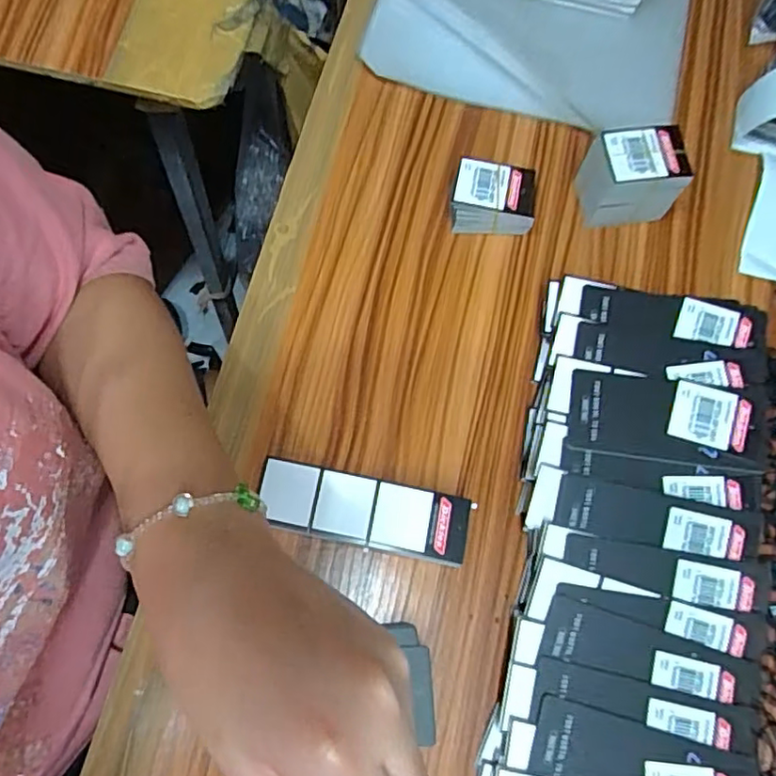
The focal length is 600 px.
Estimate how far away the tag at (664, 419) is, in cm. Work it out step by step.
Edge pixels: (563, 413), (765, 438)
Physical size ≈ 11.9 cm
Apparent size = √((765 - 563)² + (438 - 413)²) = 204 px
Distance = focal length × physical size / apparent size = 600 × 11.9 / 204 = 35.0 cm
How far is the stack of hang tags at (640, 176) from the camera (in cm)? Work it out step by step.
Edge pixels: (575, 175), (693, 175)
Physical size ≈ 7.8 cm
Apparent size = 693 - 575 = 118 px
Distance = focal length × physical size / apparent size = 600 × 7.8 / 118 = 39.7 cm
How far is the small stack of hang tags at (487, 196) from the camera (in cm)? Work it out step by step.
Edge pixels: (449, 196), (536, 196)
Physical size ≈ 5.8 cm
Apparent size = 536 - 449 = 87 px
Distance = focal length × physical size / apparent size = 600 × 5.8 / 87 = 40.0 cm
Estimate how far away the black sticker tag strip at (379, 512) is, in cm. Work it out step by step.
Edge pixels: (258, 487), (467, 534)
Physical size ≈ 12.5 cm
Apparent size = √((467 - 258)² + (534 - 487)²) = 214 px
Distance = focal length × physical size / apparent size = 600 × 12.5 / 214 = 35.0 cm
